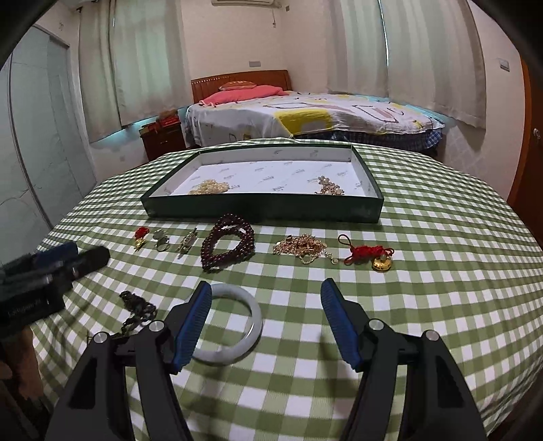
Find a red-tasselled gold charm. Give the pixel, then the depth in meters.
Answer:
(141, 237), 0.251 meters

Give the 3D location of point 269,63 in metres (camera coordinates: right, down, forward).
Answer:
(0.057, -2.345, 2.188)

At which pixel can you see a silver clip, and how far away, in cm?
(188, 241), 22.8 cm

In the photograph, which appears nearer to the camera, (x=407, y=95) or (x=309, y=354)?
(x=309, y=354)

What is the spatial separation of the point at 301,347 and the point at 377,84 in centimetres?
201.0

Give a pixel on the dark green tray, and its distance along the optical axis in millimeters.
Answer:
(265, 210), 247 millimeters

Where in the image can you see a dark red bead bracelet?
[227, 244]

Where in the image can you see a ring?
[161,239]

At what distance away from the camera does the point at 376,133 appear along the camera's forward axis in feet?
2.49

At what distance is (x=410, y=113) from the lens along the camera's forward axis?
980 millimetres

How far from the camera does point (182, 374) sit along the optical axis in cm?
11.6

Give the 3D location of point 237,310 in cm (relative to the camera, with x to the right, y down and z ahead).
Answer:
(-2.2, 6.4, 16.0)

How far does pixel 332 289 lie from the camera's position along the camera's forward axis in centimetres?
10.3

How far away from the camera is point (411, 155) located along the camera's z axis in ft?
1.53

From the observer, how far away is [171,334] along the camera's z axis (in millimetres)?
71

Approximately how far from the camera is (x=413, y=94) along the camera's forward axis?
103.2cm

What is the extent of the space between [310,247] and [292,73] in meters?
3.06

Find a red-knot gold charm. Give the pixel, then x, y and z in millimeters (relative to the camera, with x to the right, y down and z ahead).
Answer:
(370, 256), at (100, 23, 180)

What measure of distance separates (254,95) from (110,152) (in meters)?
1.84

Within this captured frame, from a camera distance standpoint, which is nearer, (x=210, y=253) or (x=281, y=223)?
(x=210, y=253)

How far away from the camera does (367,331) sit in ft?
0.23

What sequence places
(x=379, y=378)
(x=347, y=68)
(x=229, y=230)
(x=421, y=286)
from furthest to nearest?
(x=347, y=68) > (x=229, y=230) > (x=421, y=286) > (x=379, y=378)

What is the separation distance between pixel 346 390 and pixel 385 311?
7.2 cm
